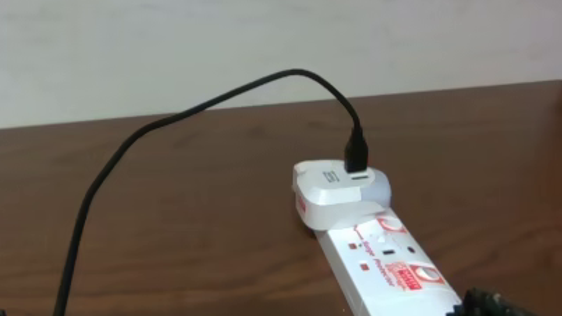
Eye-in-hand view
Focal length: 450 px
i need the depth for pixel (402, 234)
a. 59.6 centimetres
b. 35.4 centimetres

b.

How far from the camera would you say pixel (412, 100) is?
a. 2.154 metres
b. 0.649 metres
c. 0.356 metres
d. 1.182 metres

b.

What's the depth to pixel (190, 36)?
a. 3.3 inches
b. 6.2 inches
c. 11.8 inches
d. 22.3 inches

d.

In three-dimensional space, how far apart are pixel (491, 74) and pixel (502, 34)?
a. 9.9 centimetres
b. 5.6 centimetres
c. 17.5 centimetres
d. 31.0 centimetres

b.

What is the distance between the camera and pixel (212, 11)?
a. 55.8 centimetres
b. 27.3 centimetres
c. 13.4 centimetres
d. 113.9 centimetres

a.

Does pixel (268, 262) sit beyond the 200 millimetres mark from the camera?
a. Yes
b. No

a.

